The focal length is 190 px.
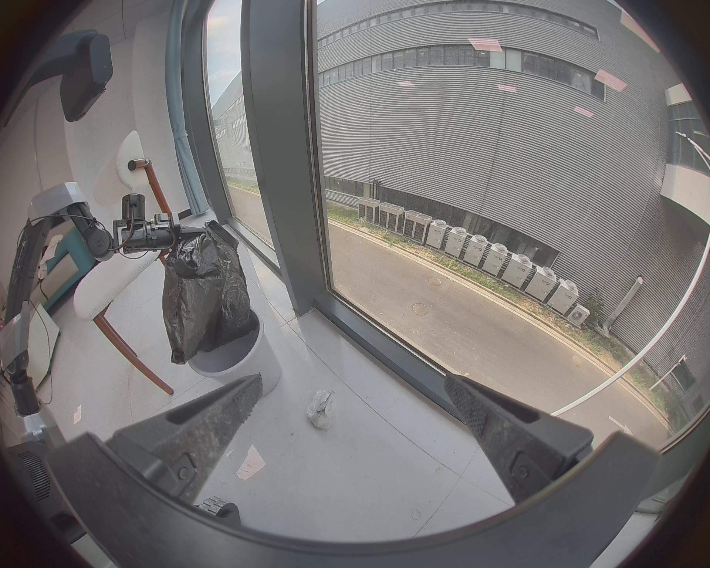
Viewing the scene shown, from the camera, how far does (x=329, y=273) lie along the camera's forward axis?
0.756 metres

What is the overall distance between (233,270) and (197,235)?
0.117 metres

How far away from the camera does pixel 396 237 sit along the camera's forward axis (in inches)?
17.78

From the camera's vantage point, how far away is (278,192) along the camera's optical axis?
468 millimetres

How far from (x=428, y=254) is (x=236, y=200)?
154.4 cm

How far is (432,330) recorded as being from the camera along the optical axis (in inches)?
19.78

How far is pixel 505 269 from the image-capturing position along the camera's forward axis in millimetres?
304

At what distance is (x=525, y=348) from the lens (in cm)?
32.8

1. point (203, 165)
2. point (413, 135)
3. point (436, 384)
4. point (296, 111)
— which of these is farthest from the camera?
point (203, 165)

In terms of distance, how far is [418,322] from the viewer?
53.1 centimetres

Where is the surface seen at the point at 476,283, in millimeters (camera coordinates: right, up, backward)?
(257, 2, -361)

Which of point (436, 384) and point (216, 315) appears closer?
point (216, 315)

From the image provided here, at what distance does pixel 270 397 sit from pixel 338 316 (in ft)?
1.189

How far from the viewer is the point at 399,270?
0.496 metres

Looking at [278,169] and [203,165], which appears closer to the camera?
[278,169]

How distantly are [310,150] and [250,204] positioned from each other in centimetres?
86.3

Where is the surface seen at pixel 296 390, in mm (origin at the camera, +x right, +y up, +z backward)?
(-183, -334, -543)

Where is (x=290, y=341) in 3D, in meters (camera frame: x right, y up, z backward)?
(-0.240, -0.214, -0.681)

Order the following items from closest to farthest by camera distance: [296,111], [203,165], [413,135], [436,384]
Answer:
[413,135] → [296,111] → [436,384] → [203,165]

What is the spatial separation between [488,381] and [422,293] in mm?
324

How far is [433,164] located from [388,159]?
0.341 feet

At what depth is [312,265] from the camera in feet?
2.265

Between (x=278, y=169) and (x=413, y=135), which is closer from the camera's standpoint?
(x=413, y=135)
